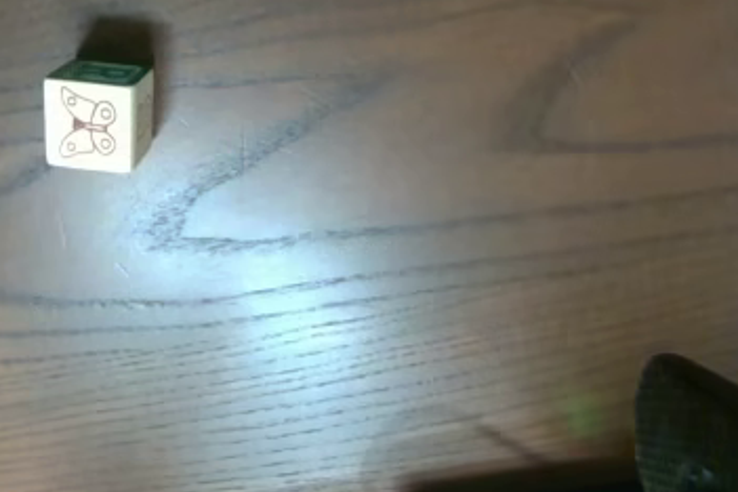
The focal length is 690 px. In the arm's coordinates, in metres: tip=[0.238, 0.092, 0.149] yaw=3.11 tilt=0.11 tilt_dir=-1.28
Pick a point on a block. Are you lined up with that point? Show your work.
Block: at (95, 91)
Spot straight below the gripper: (309, 111)
Gap right in the picture ≈ -0.068 m
Gap up in the picture ≈ 0.013 m
Picture right, in the arm's axes = (cos(yaw), sin(yaw)) = (cos(3.11), sin(3.11)) = (-1.000, 0.032)
Picture up, in the arm's axes = (-sin(yaw), cos(yaw)) = (-0.032, -1.000)
Move = gap right × picture right + gap up × picture up = -0.068 × (-1.000, 0.032) + 0.013 × (-0.032, -1.000) = (0.068, -0.015) m
New position = tip + move = (0.238, 0.092) + (0.068, -0.015) = (0.306, 0.077) m
Distance to move = √(0.068² + (-0.015)²) = 0.070 m
Lined up (within 0.02 m)? 0.070 ≥ 0.02, so no
